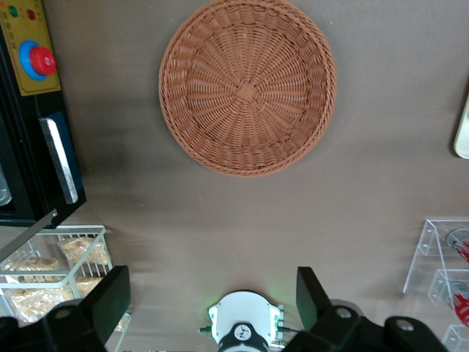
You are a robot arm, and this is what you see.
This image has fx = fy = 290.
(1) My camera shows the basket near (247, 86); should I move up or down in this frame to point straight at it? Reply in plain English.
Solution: In image space, the end effector points at the basket near (247, 86) after moving up.
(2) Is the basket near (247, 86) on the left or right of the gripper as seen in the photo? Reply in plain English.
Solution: From the hand's current position, the basket near (247, 86) is to the right.
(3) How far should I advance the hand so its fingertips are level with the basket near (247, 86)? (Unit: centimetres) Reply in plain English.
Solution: Looking down the gripper's axis, the fingertips are behind the basket near (247, 86) by 37.5 cm.
